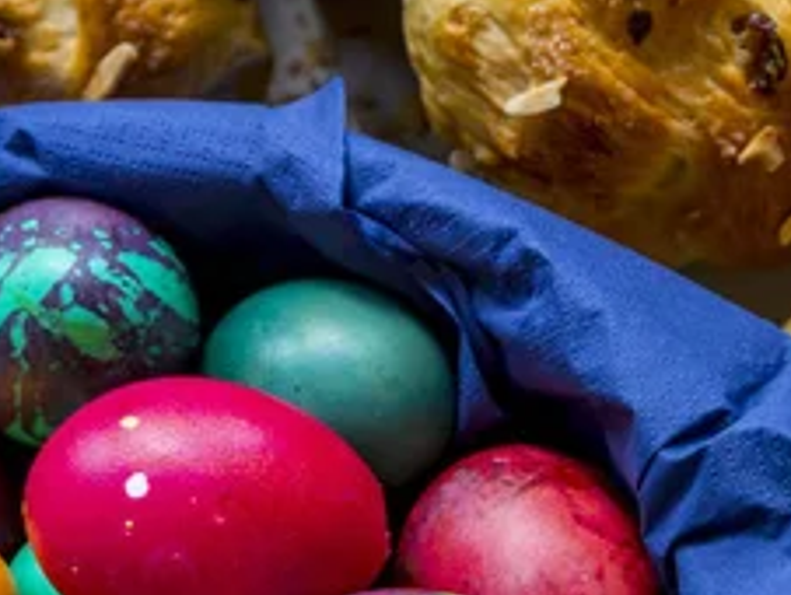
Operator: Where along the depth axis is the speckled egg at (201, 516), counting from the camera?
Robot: Looks like 0.460 m.
